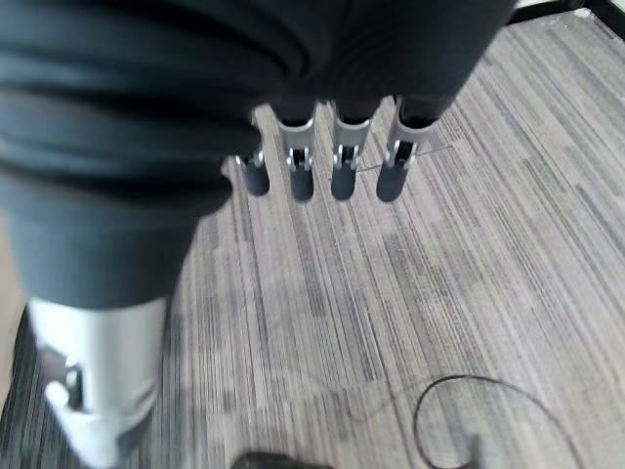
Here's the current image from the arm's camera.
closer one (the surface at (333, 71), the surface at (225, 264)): surface at (333, 71)
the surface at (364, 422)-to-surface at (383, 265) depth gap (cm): 10.9
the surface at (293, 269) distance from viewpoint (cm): 62.9
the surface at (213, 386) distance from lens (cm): 54.6
